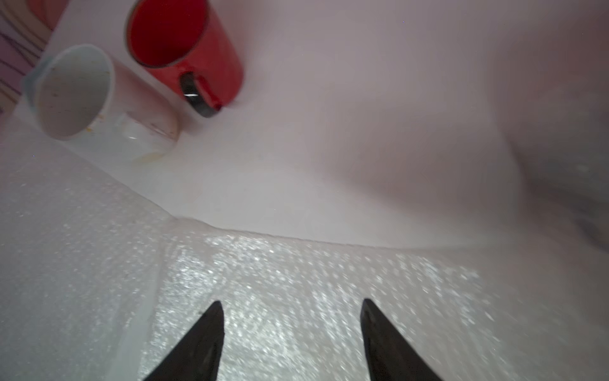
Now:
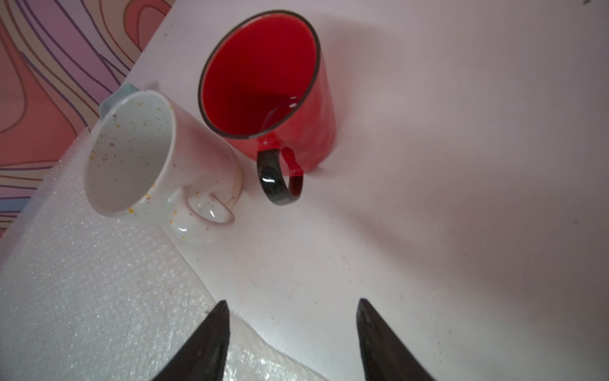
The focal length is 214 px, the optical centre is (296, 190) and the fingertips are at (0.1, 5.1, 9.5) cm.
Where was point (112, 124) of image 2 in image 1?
[52, 77]
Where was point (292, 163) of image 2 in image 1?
[209, 92]
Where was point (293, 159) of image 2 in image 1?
[209, 88]
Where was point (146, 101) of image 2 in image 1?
[80, 55]
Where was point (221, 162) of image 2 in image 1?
[155, 99]
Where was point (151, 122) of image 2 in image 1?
[87, 75]
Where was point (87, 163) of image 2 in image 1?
[36, 110]
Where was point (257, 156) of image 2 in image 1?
[179, 83]
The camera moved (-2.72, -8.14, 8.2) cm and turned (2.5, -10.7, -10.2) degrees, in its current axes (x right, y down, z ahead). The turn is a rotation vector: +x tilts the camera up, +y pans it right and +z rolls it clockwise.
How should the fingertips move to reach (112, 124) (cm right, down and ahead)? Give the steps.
In image 1: (52, 77)
Lens distortion: small, but non-square pixels can throw off triangulation
Depth ≈ 17.7 cm
Right of the camera ≈ -15.3 cm
Down from the camera ≈ -5.1 cm
From the fingertips = (right, down, depth) - fingertips = (-15.3, -5.1, 17.7) - (0.1, 5.1, 9.5) = (-15.4, -10.2, 8.2) cm
Between the fingers? no
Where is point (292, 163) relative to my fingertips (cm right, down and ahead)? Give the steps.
In image 1: (209, 92)
Lens distortion: small, but non-square pixels can throw off triangulation
Depth ≈ 15.3 cm
Right of the camera = (x - centre x) × depth / focal length = (292 - 296) × 15.3 / 214 = -0.3 cm
Down from the camera = (y - centre y) × depth / focal length = (163 - 190) × 15.3 / 214 = -1.9 cm
From the fingertips = (right, down, depth) - fingertips = (-0.3, -1.9, 15.3) - (0.1, 5.1, 9.5) = (-0.4, -7.0, 5.8) cm
Between the fingers? no
